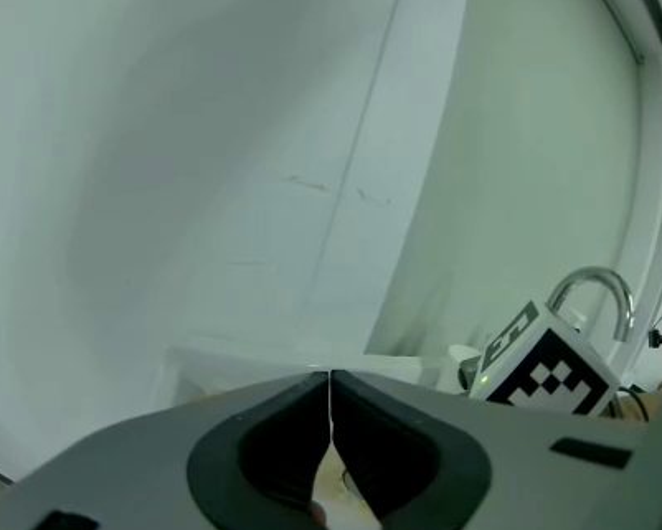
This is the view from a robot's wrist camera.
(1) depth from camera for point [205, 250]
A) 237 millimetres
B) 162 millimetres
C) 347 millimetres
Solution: A
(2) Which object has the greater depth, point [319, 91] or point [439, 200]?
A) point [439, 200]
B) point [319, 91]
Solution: A
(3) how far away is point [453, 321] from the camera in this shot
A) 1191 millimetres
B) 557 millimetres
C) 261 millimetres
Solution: B
